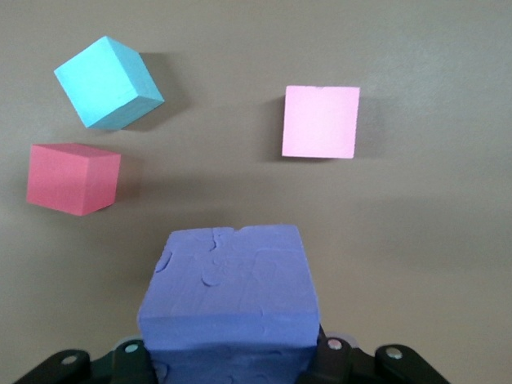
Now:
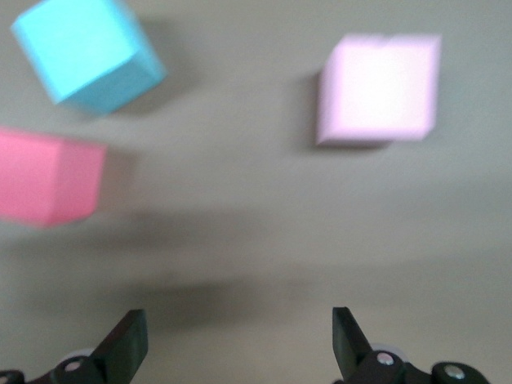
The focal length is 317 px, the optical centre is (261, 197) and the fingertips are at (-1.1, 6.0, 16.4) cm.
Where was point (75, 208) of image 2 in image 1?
[101, 201]
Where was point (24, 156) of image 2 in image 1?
[65, 167]
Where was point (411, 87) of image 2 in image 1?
[341, 122]
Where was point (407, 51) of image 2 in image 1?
[338, 94]
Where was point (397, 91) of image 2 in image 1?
[330, 124]
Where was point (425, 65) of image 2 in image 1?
[351, 106]
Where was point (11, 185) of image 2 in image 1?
[57, 187]
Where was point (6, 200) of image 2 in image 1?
[54, 196]
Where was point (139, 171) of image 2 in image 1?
[146, 171]
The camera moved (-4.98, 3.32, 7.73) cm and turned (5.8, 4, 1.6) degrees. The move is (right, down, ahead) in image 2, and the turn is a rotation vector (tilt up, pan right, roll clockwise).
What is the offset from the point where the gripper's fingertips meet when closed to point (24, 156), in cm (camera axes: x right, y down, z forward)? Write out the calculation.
In image 1: (65, 167)
Lens distortion: small
Without the rotation = (65, 167) rotated by (-5.8, -4, -1.6) degrees = (33, 205)
Shift in y = 205 - 156 = 49 px
Pixels from centre = 205 - 197 = 8 px
Depth = (focal length * move down - pixels from centre * move ahead) / shift = (317 * 3.32 - 8 * 7.73) / 49 = (1052.44 - 61.84) / 49 = 990.6 / 49 = 20.2 cm
Right of the camera: about -15.3 cm
Down from the camera: about -2.6 cm
From the fingertips = (right, down, depth) - fingertips = (-15.3, -2.6, 20.2) - (-1.1, 6.0, 16.4) = (-14.2, -8.6, 3.8) cm
Between the fingers? no
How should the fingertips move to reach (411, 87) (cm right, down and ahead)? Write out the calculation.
In image 1: (341, 122)
Lens distortion: small
Without the rotation = (341, 122) rotated by (-5.8, -4, -1.6) degrees = (315, 154)
Shift in x = 315 - 411 = -96 px
Pixels from centre = 315 - 261 = 54 px
Depth = (focal length * move right - pixels from centre * move ahead) / shift = (317 * (-4.98) - 54 * 7.73) / (-96) = (-1578.66 - 417.42) / (-96) = -1996.08 / (-96) = 20.8 cm
Right of the camera: about 10.0 cm
Down from the camera: about -7.3 cm
From the fingertips = (right, down, depth) - fingertips = (10.0, -7.3, 20.8) - (-1.1, 6.0, 16.4) = (11.1, -13.3, 4.4) cm
Between the fingers? no
